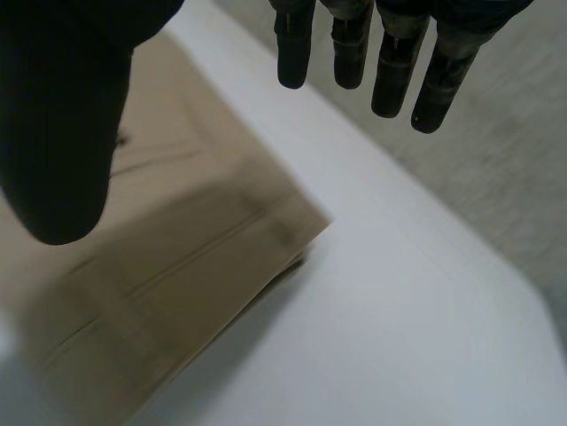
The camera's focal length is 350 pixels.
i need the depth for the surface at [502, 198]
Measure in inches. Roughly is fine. approx. 23 inches
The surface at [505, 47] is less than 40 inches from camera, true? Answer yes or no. yes
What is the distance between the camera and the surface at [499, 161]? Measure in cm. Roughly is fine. approx. 57 centimeters
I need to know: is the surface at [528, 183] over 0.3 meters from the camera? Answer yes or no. yes
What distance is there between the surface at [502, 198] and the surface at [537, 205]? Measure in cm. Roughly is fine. approx. 5 centimeters
